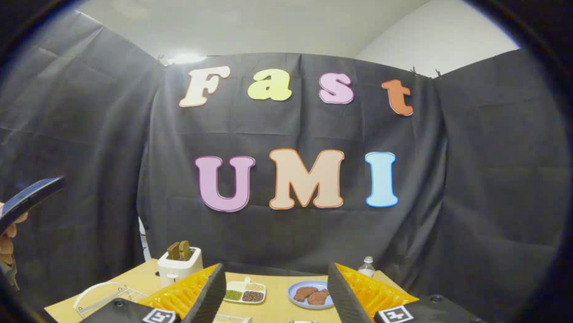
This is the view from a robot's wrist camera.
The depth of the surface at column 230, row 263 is 87.7 cm.
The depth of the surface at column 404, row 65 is 133.7 cm.
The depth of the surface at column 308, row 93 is 105.6 cm.
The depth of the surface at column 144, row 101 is 95.3 cm.
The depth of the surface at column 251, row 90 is 106.2 cm.
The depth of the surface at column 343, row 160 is 97.9 cm.
